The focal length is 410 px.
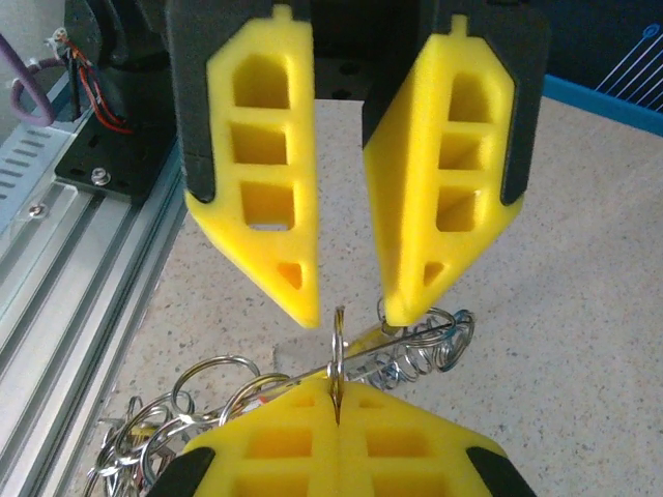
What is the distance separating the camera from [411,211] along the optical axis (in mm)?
87

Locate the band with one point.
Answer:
(415, 333)

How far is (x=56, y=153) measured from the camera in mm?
331

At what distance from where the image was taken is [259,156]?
0.085m

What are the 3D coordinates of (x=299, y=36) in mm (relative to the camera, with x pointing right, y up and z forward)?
(-6, 40, 75)

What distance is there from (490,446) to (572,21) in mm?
676

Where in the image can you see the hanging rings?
(155,435)

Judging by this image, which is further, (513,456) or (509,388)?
(509,388)

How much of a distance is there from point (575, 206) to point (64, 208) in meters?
0.510

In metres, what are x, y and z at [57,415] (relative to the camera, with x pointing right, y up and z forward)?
(-0.167, -0.099, 0.244)

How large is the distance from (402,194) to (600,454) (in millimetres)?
348

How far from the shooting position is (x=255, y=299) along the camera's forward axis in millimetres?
312

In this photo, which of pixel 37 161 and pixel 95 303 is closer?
pixel 95 303

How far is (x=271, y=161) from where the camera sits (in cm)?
8.6

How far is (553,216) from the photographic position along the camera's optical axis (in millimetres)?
444

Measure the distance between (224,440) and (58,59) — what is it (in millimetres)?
436

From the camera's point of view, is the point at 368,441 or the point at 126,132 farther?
the point at 126,132

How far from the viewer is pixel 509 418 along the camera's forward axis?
0.315m

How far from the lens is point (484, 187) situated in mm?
87
